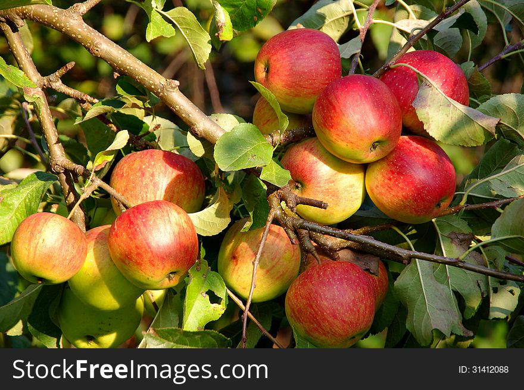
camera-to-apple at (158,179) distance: 25.7 inches
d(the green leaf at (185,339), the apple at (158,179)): 5.5 inches
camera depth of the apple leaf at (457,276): 25.8 inches
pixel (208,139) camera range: 25.7 inches
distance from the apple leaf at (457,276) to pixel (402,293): 1.9 inches
